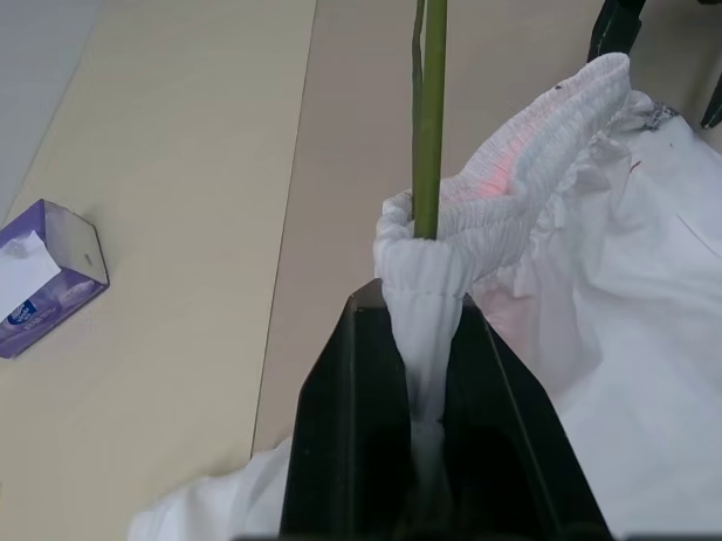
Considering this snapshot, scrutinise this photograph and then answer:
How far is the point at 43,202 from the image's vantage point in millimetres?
427

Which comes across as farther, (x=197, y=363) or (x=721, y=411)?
(x=197, y=363)

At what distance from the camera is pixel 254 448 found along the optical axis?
289mm

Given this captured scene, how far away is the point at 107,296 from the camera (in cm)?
41.8

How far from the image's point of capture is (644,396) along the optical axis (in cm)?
22.2

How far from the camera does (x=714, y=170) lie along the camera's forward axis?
24.3 centimetres

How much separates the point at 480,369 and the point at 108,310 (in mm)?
423

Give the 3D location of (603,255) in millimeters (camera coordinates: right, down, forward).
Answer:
(135, -8, 256)

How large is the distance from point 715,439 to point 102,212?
532mm

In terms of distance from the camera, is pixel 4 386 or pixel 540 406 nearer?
pixel 540 406

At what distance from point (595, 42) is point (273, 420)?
0.303 meters

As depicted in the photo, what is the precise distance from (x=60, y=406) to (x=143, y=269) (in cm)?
13.2

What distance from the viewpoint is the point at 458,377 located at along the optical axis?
2.44 inches

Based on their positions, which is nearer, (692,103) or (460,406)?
(460,406)

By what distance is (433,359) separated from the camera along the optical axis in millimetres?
65

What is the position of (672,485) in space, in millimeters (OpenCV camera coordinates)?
(139, 96, 203)

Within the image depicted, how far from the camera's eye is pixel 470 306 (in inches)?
2.81
